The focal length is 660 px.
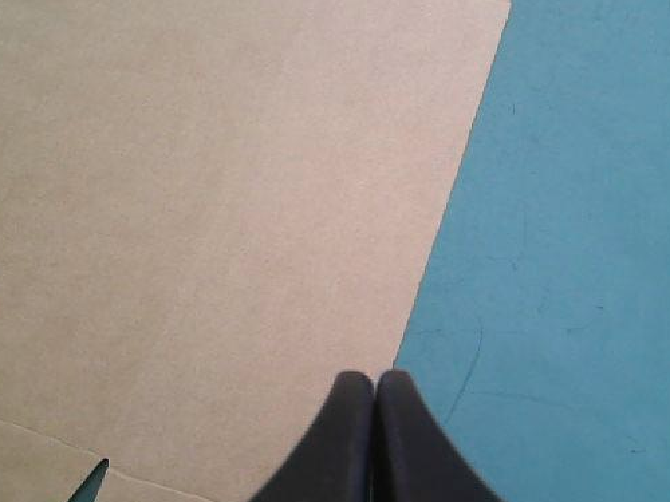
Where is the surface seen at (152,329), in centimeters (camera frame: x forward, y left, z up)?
(29.7, 8.0, -3.5)

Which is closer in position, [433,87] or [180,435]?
[180,435]

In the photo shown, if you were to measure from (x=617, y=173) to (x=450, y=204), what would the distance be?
0.086m

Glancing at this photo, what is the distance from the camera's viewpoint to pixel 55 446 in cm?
28.3

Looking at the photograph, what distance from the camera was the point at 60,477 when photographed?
28.0 centimetres

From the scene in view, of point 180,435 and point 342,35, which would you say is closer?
point 180,435

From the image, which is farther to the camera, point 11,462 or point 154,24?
point 154,24

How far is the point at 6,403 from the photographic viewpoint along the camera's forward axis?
28.8 centimetres

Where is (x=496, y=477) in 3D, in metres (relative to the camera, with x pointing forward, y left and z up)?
(0.283, -0.069, -0.097)

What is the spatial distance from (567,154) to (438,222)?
0.249 feet

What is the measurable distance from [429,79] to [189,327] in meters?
0.170

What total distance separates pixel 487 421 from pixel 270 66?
0.660ft

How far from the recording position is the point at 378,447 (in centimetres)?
9.9

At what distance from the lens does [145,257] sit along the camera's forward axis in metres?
0.307

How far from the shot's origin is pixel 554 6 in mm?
351

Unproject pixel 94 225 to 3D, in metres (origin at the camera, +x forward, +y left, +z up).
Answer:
(0.311, 0.110, 0.012)

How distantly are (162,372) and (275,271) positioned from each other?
2.58 inches

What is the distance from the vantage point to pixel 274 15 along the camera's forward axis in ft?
1.132

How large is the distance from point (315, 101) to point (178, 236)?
0.095m

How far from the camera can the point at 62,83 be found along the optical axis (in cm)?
33.1

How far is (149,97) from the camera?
13.00 inches
